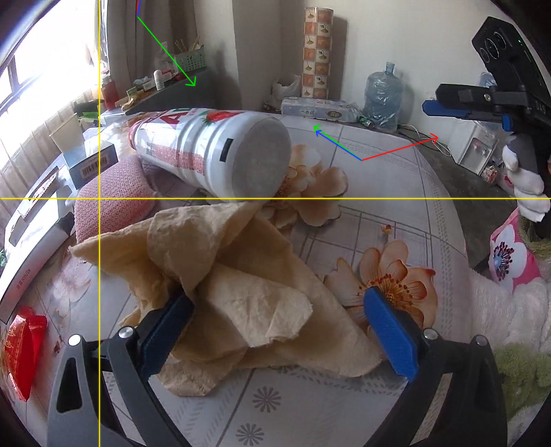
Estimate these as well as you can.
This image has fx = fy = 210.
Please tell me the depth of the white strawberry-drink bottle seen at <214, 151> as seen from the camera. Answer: Approx. 10.9cm.
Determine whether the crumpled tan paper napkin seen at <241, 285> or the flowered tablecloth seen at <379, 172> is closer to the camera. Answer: The crumpled tan paper napkin.
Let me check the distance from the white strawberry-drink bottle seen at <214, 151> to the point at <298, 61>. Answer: Approx. 168.1cm.
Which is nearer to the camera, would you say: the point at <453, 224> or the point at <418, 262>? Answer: The point at <418, 262>.
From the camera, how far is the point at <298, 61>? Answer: Approx. 121.7cm.
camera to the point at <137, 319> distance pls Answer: Approx. 9.9cm.
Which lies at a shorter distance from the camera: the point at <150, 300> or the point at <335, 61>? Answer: The point at <150, 300>.
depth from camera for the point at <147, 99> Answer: Approx. 65.3cm.
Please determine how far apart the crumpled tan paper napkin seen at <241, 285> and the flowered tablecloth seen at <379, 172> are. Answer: Approx. 16.2cm.
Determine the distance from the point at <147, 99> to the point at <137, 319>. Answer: Approx. 95.1cm.
